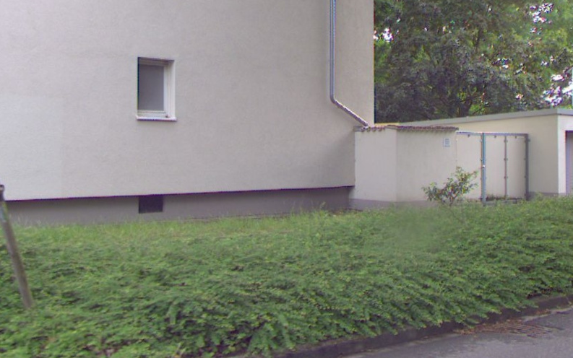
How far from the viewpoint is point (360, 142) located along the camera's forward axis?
17.5 m

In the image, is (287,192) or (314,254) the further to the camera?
(287,192)

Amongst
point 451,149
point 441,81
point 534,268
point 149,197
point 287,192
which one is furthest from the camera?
point 441,81

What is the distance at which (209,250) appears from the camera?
6.32 m

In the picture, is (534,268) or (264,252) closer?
(264,252)

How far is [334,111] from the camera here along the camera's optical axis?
17.4 meters

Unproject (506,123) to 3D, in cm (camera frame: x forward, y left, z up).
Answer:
(2098, -623, 158)

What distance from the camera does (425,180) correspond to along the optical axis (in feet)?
57.9

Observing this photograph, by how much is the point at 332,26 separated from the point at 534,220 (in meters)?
9.63

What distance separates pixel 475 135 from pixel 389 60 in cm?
1728

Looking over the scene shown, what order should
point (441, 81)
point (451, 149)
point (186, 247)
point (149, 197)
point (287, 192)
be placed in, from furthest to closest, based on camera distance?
point (441, 81) → point (451, 149) → point (287, 192) → point (149, 197) → point (186, 247)

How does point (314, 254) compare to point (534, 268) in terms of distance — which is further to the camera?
point (534, 268)

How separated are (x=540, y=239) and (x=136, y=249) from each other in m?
4.58

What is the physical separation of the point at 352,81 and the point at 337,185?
8.23ft

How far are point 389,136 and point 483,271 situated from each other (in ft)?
32.2

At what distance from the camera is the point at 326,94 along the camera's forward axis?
56.3 ft

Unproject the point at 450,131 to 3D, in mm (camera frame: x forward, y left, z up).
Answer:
(18325, -4081, 1165)

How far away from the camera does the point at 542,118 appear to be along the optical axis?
794 inches

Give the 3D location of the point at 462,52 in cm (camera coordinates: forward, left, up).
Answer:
(2812, -674, 477)

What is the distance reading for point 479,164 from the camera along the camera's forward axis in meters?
19.3

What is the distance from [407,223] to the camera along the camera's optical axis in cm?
859

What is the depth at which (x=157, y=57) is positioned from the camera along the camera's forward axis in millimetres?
14192

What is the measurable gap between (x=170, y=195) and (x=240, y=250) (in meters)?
8.28
